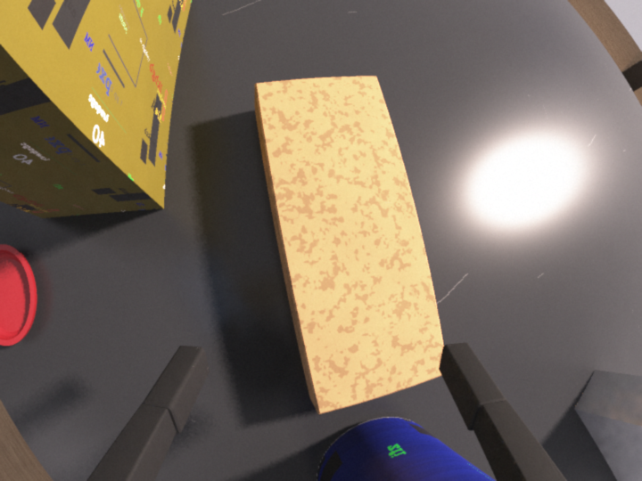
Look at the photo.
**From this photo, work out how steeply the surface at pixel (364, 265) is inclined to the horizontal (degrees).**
Roughly 0°.

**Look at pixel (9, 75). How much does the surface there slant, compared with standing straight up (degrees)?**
Roughly 0°.

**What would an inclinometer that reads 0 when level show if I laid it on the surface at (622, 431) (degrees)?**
Roughly 90°.

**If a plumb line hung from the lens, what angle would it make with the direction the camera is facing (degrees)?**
Roughly 13°.

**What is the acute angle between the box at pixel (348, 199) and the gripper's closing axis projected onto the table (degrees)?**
Roughly 79°.

